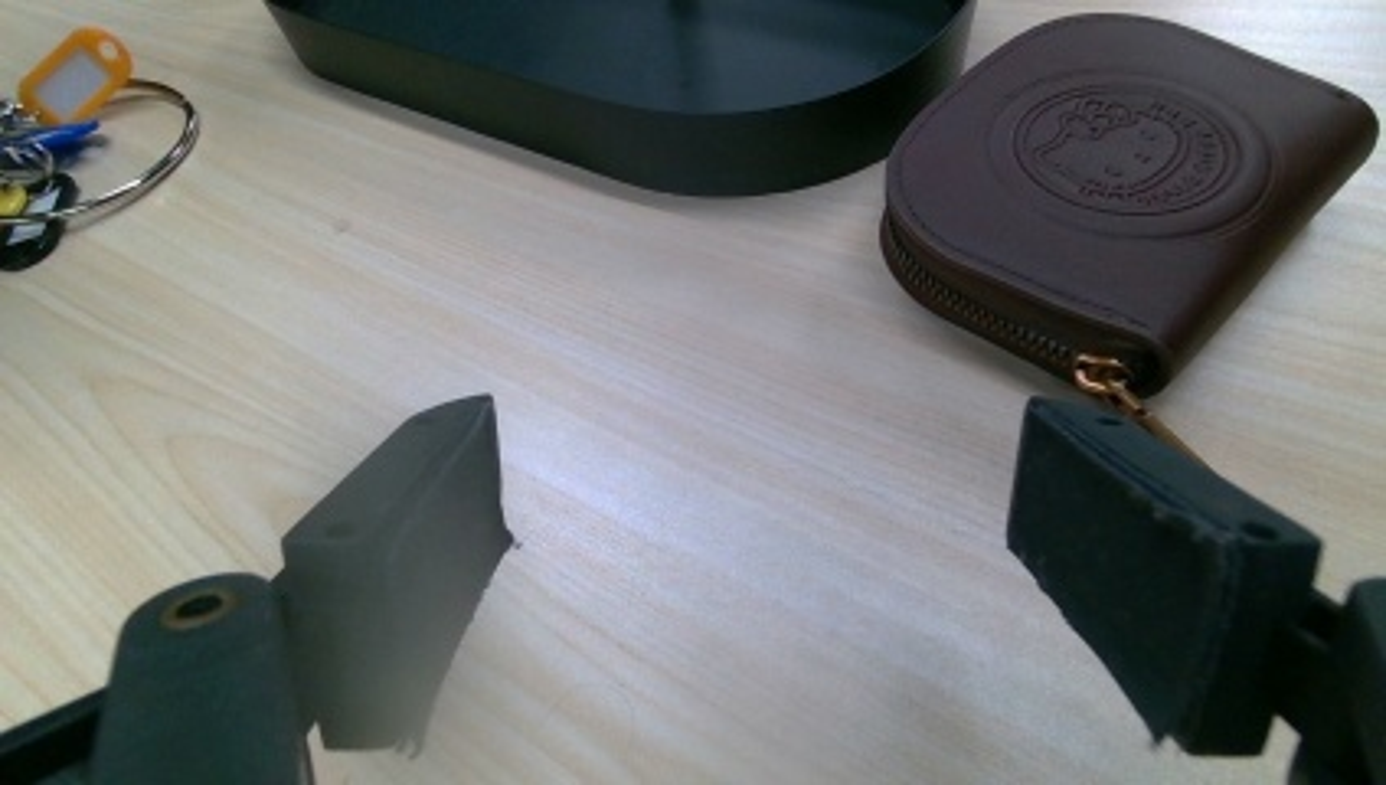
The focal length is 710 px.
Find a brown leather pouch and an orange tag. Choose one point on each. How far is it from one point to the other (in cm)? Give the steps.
Brown leather pouch: pixel (1113, 171), depth ≈ 16.6 cm
Orange tag: pixel (70, 86), depth ≈ 28.0 cm
Offset in the image plane ≈ 35.2 cm
Depth offset = 28.0 − 16.6 = 11.4 cm
Distance = √(offset in the image plane² + depth offset²) = √(35.2² + 11.4²) = 37.0 cm
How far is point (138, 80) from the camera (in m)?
0.295
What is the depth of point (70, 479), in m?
0.184
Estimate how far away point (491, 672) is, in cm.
14.4
